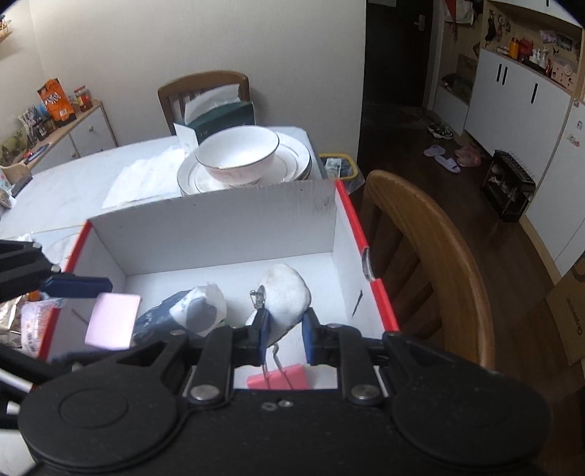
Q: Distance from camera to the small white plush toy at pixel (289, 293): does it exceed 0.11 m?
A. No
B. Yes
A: B.
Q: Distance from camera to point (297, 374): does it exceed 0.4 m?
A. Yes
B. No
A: B.
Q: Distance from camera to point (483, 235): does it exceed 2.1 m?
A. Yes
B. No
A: B.
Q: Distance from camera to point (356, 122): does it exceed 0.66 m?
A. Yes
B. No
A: A.
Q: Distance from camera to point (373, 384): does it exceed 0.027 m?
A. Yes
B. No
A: A.
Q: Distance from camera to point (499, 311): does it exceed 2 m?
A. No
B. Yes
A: A.
